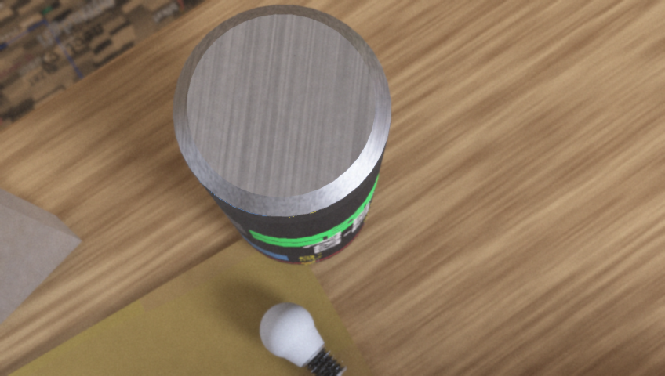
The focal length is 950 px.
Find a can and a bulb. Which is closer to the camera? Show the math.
Can: at (285, 128), depth: about 22.6 cm
Bulb: at (297, 339), depth: about 33.2 cm
Depths: 22.6 < 33.2
Answer: can
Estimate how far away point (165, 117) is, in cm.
36.7
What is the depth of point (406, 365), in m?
0.351
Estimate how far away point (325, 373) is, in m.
0.333
